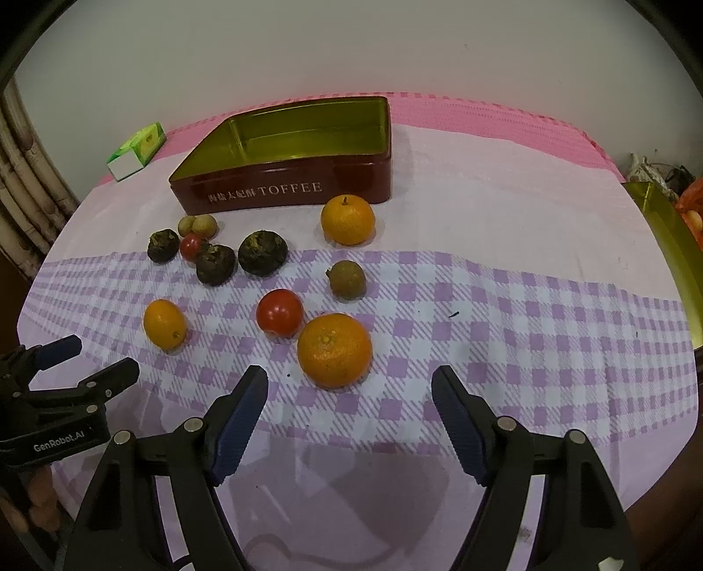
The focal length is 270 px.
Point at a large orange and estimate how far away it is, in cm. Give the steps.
Pixel: (333, 344)
Edge pixels: (297, 355), (371, 346)
Span in the image = √((371 - 297)² + (355 - 346)²) = 75 px
Actual span ≈ 4.0 cm
Depth = focal length × actual span / span in the image = 270 × 4.0 / 75 = 14.4 cm
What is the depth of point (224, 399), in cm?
8.5
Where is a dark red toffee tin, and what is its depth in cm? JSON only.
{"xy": [259, 139], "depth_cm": 33.1}
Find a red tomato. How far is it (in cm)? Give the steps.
Pixel: (279, 310)
Edge pixels: (279, 289), (279, 336)
Span in the image = 336 - 289 = 47 px
Actual span ≈ 2.9 cm
Depth = focal length × actual span / span in the image = 270 × 2.9 / 47 = 16.7 cm
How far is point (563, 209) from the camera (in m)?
0.214
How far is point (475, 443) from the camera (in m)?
0.068
